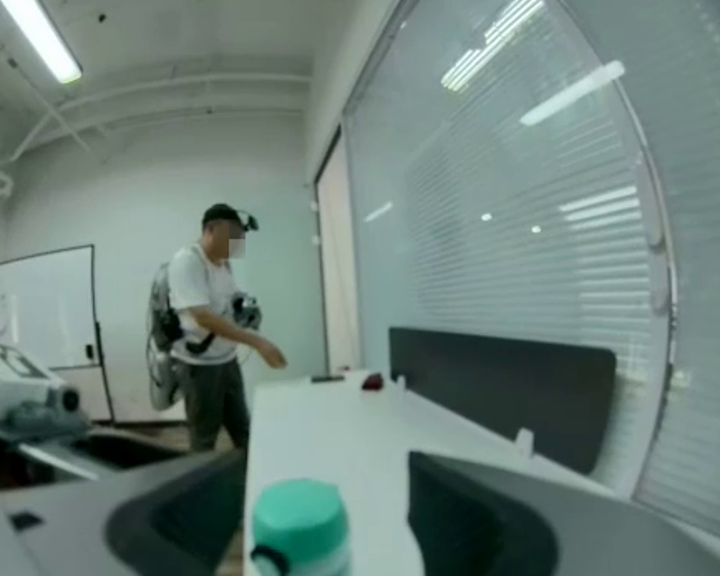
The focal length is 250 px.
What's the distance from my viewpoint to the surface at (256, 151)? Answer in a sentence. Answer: It's about 249 cm away.
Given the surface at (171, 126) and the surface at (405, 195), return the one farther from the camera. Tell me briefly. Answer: Farther: the surface at (171, 126)
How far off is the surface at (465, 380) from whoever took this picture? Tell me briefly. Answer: Estimated at 66 cm.
